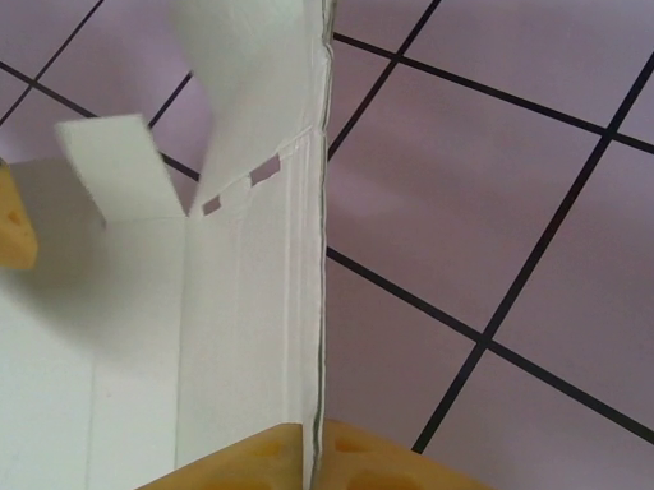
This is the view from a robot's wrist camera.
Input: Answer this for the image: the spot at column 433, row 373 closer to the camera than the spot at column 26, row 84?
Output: yes
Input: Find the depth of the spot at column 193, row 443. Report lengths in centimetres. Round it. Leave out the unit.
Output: 16
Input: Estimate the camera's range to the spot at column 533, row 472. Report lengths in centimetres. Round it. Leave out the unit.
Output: 17
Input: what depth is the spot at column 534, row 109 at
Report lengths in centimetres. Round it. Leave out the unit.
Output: 22
